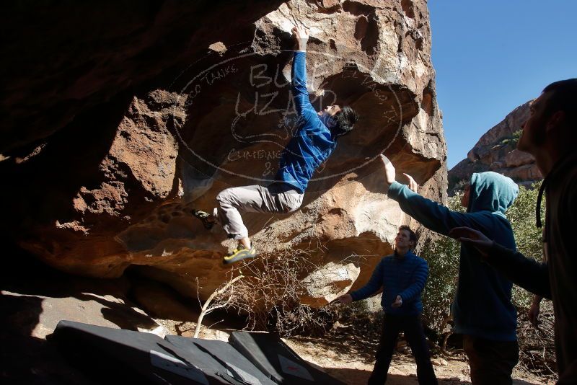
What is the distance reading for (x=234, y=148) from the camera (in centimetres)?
477

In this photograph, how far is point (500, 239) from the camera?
2787 mm

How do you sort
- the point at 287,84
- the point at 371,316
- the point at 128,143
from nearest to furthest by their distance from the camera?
the point at 128,143, the point at 287,84, the point at 371,316

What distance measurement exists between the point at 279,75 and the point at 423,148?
262cm

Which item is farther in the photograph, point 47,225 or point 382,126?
point 382,126

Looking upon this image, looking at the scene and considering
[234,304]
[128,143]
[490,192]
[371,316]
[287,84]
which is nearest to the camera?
[490,192]

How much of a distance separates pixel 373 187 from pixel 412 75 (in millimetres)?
1646

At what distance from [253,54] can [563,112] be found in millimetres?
2945

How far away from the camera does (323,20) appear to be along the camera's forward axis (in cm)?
451

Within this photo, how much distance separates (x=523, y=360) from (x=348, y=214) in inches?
147

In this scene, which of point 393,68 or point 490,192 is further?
point 393,68

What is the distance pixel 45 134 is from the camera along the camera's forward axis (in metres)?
2.55

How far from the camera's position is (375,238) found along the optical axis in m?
6.11

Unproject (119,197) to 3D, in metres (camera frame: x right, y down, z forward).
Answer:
(-1.46, 0.05, 3.83)

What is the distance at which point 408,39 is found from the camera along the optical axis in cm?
517

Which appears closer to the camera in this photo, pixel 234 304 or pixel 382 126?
pixel 382 126

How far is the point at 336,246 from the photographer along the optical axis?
6.14 m

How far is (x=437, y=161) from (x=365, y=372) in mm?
3111

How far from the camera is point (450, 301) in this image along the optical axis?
7320mm

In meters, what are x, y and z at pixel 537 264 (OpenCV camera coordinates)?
(1.10, 0.32, 1.95)

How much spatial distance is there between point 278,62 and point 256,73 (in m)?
0.23

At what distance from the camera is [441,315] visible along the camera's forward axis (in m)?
7.46

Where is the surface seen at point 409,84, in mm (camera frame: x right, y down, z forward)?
(1341, -1197, 4918)
